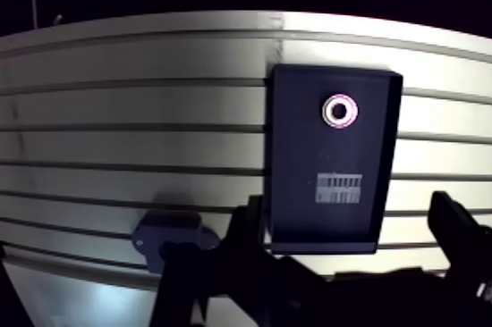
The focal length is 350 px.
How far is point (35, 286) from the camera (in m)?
0.435
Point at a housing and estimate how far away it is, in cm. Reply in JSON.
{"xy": [170, 236], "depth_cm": 38.2}
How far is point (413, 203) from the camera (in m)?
0.399
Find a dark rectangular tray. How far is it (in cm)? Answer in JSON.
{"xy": [291, 162], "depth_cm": 36.9}
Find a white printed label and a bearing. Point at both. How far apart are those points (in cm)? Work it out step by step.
White printed label: at (340, 188), depth ~ 38.2 cm
Bearing: at (340, 110), depth ~ 34.5 cm
Gap in the image plane ~ 8.2 cm
Depth gap = 38.2 - 34.5 = 3.7 cm
Distance = sqrt(gap in the image plane**2 + depth gap**2) = sqrt(8.2**2 + 3.7**2) = 9.0 cm
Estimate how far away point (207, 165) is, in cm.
37.5
